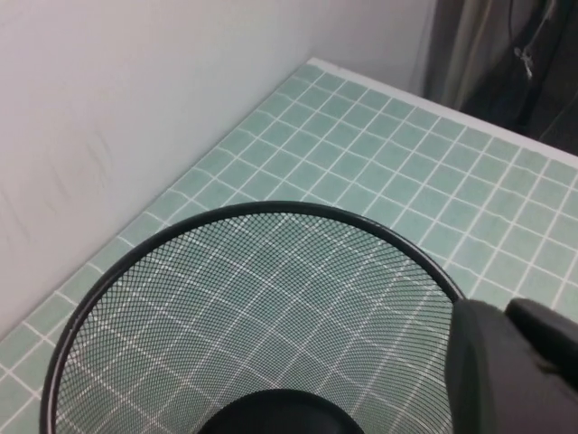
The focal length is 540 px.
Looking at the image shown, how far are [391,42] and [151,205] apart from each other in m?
0.596

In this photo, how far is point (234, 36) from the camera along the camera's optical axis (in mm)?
692

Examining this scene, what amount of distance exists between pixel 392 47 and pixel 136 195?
63.3 cm

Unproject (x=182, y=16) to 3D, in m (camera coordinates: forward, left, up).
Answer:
(0.603, 0.113, 0.229)

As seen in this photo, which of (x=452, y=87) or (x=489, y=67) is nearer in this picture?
(x=452, y=87)

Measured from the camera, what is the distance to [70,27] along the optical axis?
49.7cm

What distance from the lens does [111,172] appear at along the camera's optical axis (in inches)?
24.47

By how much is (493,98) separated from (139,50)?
127.2 cm

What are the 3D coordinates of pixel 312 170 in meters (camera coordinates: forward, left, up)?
(0.753, -0.038, 0.075)

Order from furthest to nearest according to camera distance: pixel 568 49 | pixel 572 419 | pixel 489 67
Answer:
pixel 568 49
pixel 489 67
pixel 572 419

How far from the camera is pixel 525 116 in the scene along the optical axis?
1494mm

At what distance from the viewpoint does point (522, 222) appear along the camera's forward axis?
0.672 metres

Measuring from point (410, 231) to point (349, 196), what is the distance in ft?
0.308

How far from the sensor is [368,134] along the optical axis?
78.9 cm

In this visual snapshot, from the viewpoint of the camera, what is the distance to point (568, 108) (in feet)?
5.530

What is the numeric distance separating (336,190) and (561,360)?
0.646 m

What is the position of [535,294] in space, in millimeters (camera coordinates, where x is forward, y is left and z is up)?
(611, -277, -77)

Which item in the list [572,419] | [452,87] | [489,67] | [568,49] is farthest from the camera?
[568,49]

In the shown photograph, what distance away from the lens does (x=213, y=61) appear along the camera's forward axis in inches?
26.75

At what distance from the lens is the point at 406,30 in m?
1.081

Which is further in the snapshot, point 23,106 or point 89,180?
point 89,180

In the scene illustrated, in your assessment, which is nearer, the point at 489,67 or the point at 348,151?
the point at 348,151

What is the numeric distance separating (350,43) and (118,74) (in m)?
0.482
